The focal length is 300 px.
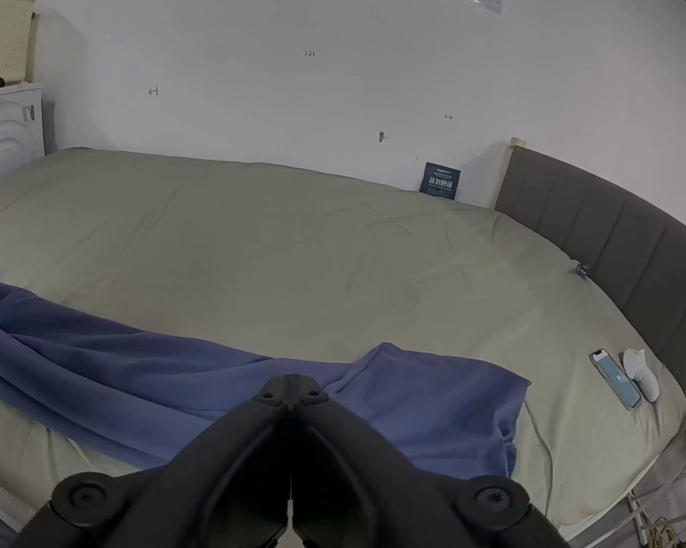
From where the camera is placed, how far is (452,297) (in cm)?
49.6

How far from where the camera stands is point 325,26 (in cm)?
86.0

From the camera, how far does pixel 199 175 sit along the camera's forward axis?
0.778 m

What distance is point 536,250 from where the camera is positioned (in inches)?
30.38

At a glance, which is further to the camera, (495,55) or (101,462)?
(495,55)

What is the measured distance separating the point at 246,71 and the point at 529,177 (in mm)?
1180

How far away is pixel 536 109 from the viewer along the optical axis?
1081 millimetres

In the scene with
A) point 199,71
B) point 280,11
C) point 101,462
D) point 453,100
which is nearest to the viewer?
point 101,462

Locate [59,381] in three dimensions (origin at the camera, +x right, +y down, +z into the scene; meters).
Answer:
(-0.242, 0.103, 0.164)

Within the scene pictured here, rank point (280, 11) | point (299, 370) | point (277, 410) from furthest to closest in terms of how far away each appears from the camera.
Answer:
point (280, 11) > point (299, 370) > point (277, 410)

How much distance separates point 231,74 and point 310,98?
33.5 cm

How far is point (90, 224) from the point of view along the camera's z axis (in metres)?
0.416

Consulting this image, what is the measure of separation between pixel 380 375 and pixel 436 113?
3.782 feet

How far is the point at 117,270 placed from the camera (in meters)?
0.342

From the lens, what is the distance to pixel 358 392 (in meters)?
0.280

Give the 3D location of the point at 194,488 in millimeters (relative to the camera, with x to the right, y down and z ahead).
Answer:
(-29, 46, 46)

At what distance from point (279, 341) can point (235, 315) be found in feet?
0.218

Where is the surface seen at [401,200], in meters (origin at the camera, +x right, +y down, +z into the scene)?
(0.194, -0.236, 0.936)

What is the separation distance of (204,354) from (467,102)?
4.337 feet

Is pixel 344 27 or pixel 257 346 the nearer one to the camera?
pixel 257 346

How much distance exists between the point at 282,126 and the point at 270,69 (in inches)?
9.46

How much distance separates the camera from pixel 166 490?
4.3 cm

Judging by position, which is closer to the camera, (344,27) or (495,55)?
(344,27)
